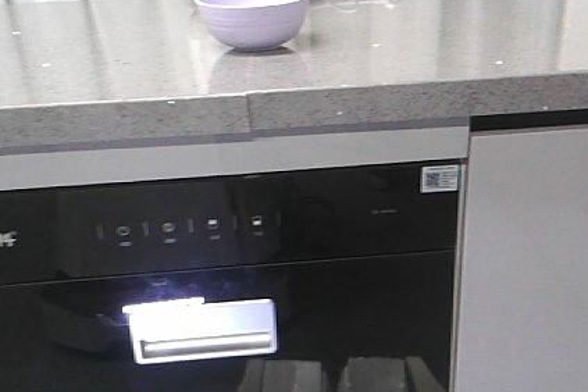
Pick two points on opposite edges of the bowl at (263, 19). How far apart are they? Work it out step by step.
Physical span ≈ 11.4 cm
Opposite edges: (203, 19), (303, 19)
Span in pixels = 303 - 203 = 100 px
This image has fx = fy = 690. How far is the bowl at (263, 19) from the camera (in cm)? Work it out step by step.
Depth = focal length × physical span / span in pixels = 690 × 11.4 / 100 = 78.7 cm
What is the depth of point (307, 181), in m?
0.728
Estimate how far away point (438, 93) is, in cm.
68.2
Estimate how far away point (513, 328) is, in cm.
83.7
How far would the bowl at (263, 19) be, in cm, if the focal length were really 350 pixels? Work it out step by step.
Depth = focal length × physical span / span in pixels = 350 × 11.4 / 100 = 39.9 cm
